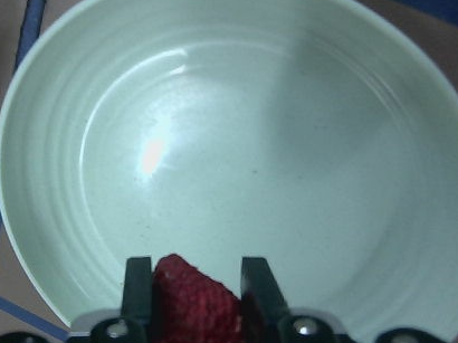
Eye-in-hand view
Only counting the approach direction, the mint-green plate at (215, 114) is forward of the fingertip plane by 5.9 cm.
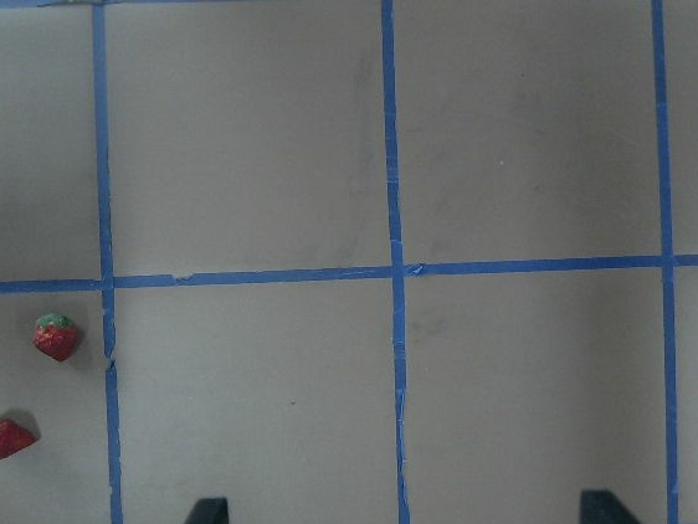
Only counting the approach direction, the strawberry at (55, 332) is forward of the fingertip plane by 29.3 cm.
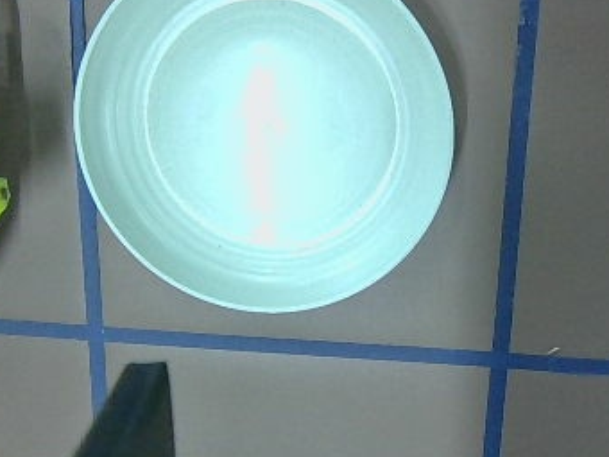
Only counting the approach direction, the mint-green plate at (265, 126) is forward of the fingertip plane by 29.4 cm.
